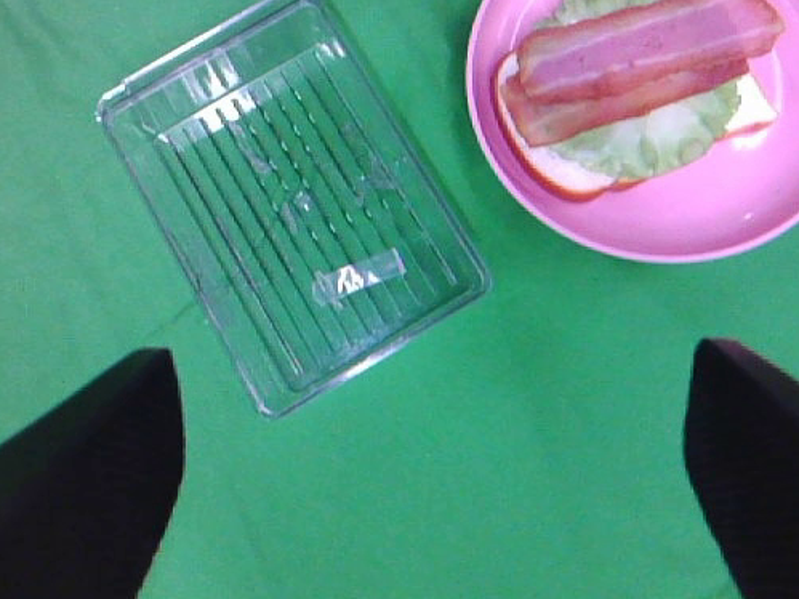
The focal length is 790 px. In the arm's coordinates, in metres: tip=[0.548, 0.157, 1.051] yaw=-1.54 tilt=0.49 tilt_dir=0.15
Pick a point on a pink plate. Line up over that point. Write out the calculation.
Pink plate: at (713, 210)
Going straight down, the gripper lands at: (453, 322)
Error right in the picture ~ 0.141 m
Error up in the picture ~ 0.064 m
Picture right, in the arm's axes = (cos(yaw), sin(yaw)) = (cos(-1.54), sin(-1.54)) = (0.031, -1.000)
Picture up, in the arm's axes = (-sin(yaw), cos(yaw)) = (1.000, 0.031)
Move = error right * picture right + error up * picture up = 0.141 * (0.031, -1.000) + 0.064 * (1.000, 0.031) = (0.068, -0.139) m
Goal = tip + move = (0.548, 0.157) + (0.068, -0.139) = (0.616, 0.018) m
Distance to move = sqrt(0.068**2 + (-0.139)**2) = 0.155 m
Already lined up (within 0.02 m)? 0.155 >= 0.02, so no
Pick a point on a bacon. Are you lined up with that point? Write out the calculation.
Bacon: at (716, 23)
Going straight down, the gripper lands at: (453, 322)
Error right in the picture ~ 0.136 m
Error up in the picture ~ 0.159 m
Picture right, in the arm's axes = (cos(yaw), sin(yaw)) = (cos(-1.54), sin(-1.54)) = (0.031, -1.000)
Picture up, in the arm's axes = (-sin(yaw), cos(yaw)) = (1.000, 0.031)
Move = error right * picture right + error up * picture up = 0.136 * (0.031, -1.000) + 0.159 * (1.000, 0.031) = (0.163, -0.131) m
Goal = tip + move = (0.548, 0.157) + (0.163, -0.131) = (0.711, 0.026) m
Distance to move = sqrt(0.163**2 + (-0.131)**2) = 0.209 m
Lined up (within 0.02 m)? 0.209 >= 0.02, so no
